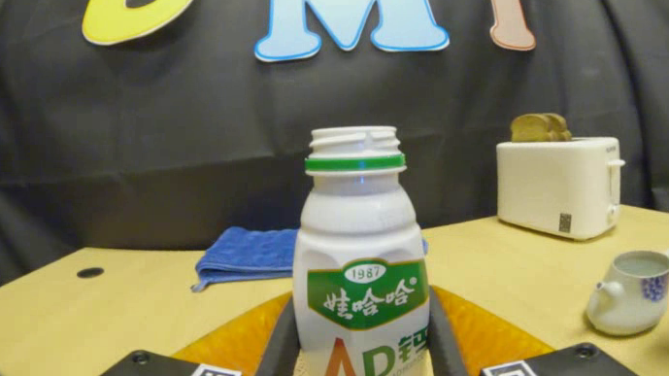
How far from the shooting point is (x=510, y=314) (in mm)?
268

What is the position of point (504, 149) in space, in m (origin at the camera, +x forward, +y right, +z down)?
(0.518, 0.319, -0.077)

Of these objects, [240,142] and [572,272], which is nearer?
[572,272]

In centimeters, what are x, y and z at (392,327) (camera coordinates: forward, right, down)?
(11.3, 2.2, 6.5)

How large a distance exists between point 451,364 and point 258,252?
1.443ft

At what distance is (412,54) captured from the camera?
53.8 centimetres

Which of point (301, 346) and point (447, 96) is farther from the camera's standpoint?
point (447, 96)

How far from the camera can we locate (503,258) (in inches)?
15.74

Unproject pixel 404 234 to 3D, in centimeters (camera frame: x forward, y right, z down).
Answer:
(11.6, 2.6, 2.1)

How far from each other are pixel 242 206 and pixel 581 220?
0.581m

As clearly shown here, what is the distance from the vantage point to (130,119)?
0.496 meters

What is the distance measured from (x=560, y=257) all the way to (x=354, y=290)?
40.4cm

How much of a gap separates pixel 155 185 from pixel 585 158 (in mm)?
740

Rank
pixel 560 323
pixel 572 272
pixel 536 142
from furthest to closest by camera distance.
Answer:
pixel 536 142 → pixel 572 272 → pixel 560 323

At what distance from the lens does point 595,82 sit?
1.892ft

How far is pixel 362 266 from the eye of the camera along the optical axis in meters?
0.110

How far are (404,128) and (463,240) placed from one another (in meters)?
0.258

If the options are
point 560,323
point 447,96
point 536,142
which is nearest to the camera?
point 560,323

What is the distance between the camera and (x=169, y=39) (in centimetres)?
47.8

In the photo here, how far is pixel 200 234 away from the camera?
570 millimetres

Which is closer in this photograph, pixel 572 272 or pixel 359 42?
pixel 572 272

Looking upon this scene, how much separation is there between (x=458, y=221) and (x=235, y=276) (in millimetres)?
450

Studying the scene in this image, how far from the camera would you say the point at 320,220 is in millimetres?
116
